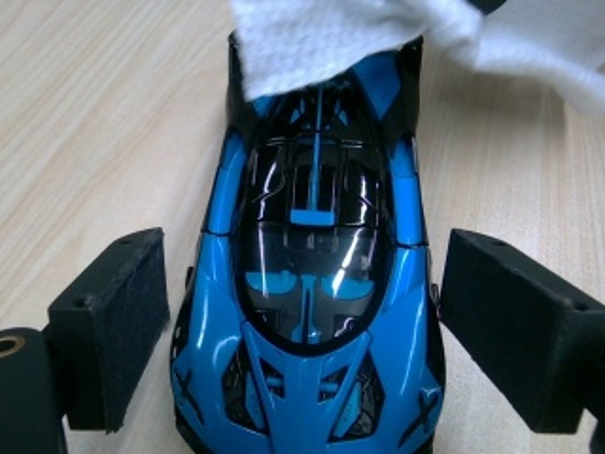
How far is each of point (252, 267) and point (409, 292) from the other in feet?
0.132

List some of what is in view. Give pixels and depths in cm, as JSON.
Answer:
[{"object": "toy car", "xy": [312, 284], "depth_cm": 10.7}]

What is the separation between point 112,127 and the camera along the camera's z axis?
6.65 inches

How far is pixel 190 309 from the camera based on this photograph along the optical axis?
3.61 inches

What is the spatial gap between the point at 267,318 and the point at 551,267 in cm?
9.5

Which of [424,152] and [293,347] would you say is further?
[424,152]

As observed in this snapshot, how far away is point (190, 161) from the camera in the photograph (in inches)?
6.28

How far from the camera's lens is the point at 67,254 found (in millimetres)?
138

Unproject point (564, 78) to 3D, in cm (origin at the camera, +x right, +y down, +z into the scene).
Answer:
(8.1, -4.6, 13.4)

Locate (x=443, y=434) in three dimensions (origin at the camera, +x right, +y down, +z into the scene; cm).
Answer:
(3.7, 5.5, 11.3)

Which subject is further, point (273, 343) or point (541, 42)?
point (541, 42)

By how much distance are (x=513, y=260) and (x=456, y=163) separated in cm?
8.9

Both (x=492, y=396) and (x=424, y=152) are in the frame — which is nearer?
(x=492, y=396)

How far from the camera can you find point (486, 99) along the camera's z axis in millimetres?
176

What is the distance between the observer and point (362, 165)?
12.0 cm

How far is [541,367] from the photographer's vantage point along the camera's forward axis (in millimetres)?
68

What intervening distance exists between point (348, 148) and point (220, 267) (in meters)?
0.050

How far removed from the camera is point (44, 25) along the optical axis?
20.6 centimetres
